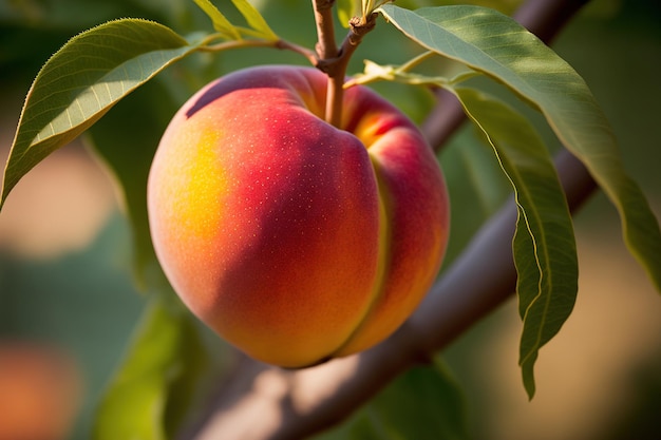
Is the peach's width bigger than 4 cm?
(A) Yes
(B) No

A

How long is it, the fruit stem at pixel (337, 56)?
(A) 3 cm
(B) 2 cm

A

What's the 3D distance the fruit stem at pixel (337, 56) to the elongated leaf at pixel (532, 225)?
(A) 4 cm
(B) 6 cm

B

